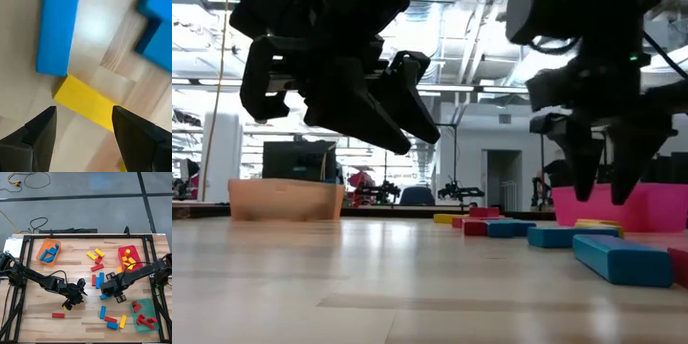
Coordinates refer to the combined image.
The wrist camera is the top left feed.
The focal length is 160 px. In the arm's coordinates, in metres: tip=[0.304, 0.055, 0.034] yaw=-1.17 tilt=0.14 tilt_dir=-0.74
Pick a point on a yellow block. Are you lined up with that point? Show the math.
Yellow block: at (83, 102)
Where the gripper would land: (77, 99)
Gap right in the image ≈ 0.004 m
Gap up in the image ≈ -0.003 m
Image right, in the arm's axes = (cos(yaw), sin(yaw)) = (cos(-1.17), sin(-1.17)) = (0.390, -0.921)
Image up, in the arm's axes = (-sin(yaw), cos(yaw)) = (0.921, 0.390)
Move = gap right × image right + gap up × image up = 0.004 × (0.390, -0.921) + (-0.003) × (0.921, 0.390) = (-0.001, -0.005) m
New position = tip + move = (0.304, 0.055) + (-0.001, -0.005) = (0.303, 0.050) m
Length of the move = √((-0.001)² + (-0.005)²) = 0.005 m
Lined up (within 0.02 m)? 0.005 < 0.02, so yes
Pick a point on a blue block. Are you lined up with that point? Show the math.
Blue block: at (55, 35)
Where the gripper would land: (77, 99)
Gap right in the image ≈ -0.018 m
Gap up in the image ≈ 0.052 m
Image right, in the arm's axes = (cos(yaw), sin(yaw)) = (cos(-1.17), sin(-1.17)) = (0.390, -0.921)
Image up, in the arm's axes = (-sin(yaw), cos(yaw)) = (0.921, 0.390)
Move = gap right × image right + gap up × image up = -0.018 × (0.390, -0.921) + 0.052 × (0.921, 0.390) = (0.041, 0.037) m
New position = tip + move = (0.304, 0.055) + (0.041, 0.037) = (0.345, 0.092) m
Length of the move = √(0.041² + 0.037²) = 0.055 m
Lined up (within 0.02 m)? 0.055 ≥ 0.02, so no
